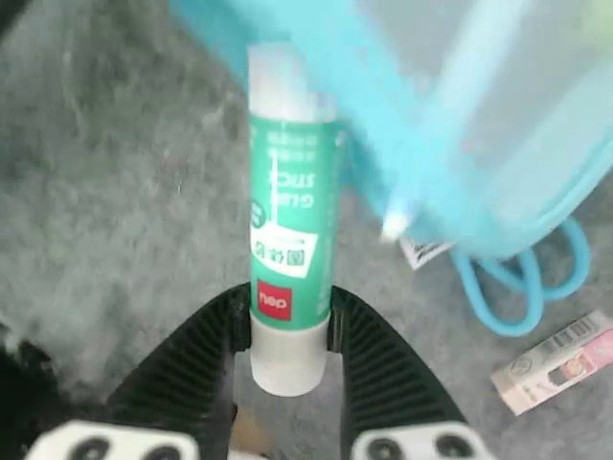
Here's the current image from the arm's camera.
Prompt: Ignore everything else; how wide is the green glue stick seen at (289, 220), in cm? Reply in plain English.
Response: 2.1 cm

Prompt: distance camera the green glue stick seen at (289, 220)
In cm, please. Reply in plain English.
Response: I'd estimate 10.2 cm.

